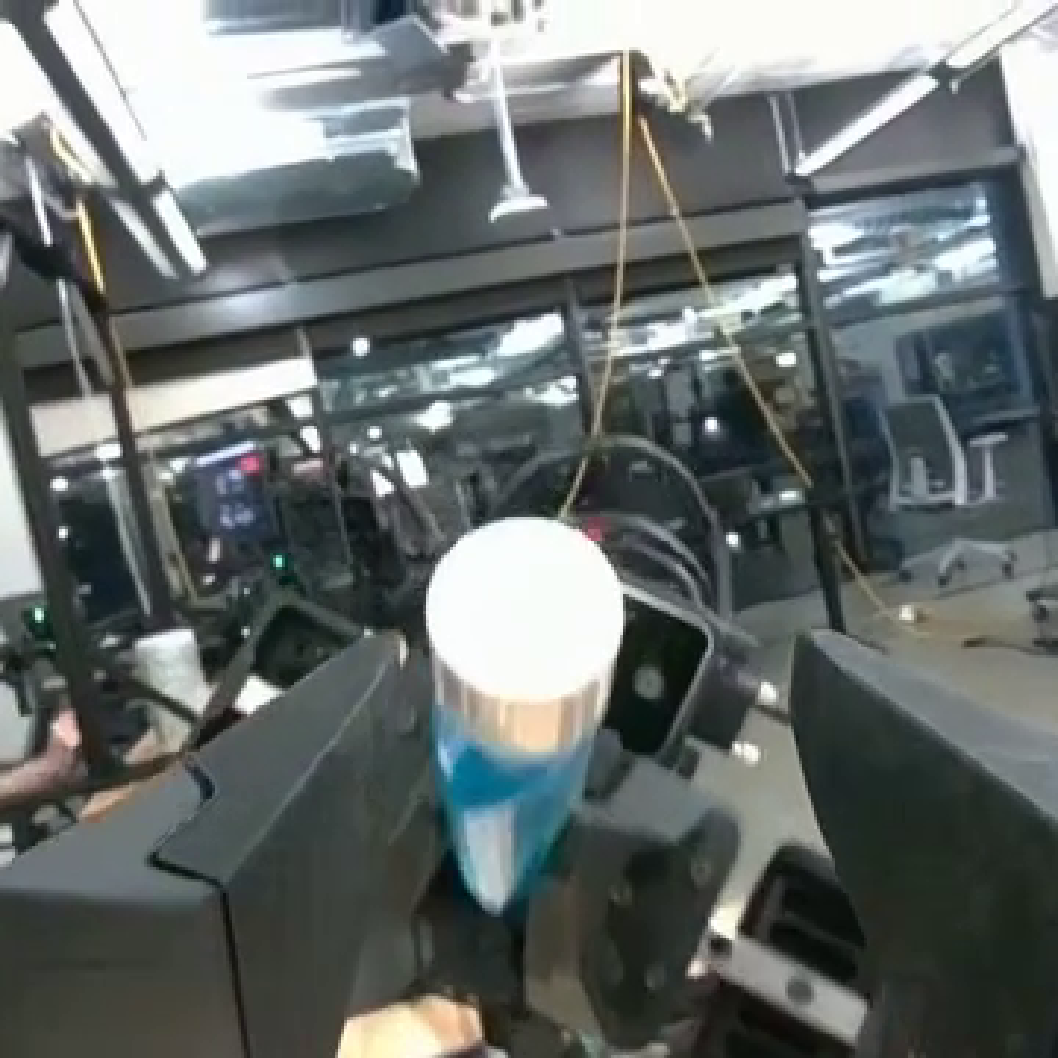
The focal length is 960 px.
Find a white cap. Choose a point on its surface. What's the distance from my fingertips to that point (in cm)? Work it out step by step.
Where the fingertips would meet: at (616, 684), depth ≈ 10.9 cm
White cap: at (524, 612), depth ≈ 10.8 cm
Forward = object depth − fingertip depth = 10.8 − 10.9 = -0.1 cm
Right of the fingertips ≈ -1.0 cm
Down from the fingertips ≈ -0.8 cm
Distance = √(forward² + right² + down²) = √((-0.1)² + (-1.0)² + (-0.8)²) = 1.3 cm
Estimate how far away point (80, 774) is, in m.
1.682
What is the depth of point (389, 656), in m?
0.100
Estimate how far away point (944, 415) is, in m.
5.201
